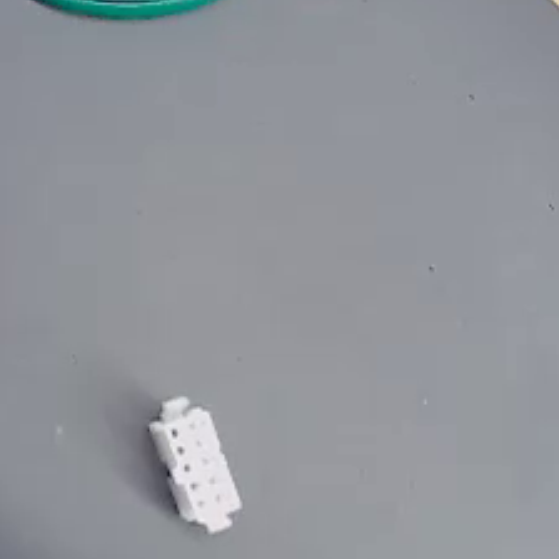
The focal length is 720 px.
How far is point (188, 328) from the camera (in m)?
0.175
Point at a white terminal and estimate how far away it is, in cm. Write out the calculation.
Pixel: (185, 432)
Edges: (171, 399), (218, 530)
Apparent size = √((218 − 171)² + (530 − 399)²) = 139 px
Physical size ≈ 3.1 cm
Distance = focal length × physical size / apparent size = 720 × 3.1 / 139 = 16.1 cm
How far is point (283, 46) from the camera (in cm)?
18.8
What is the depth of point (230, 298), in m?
0.177
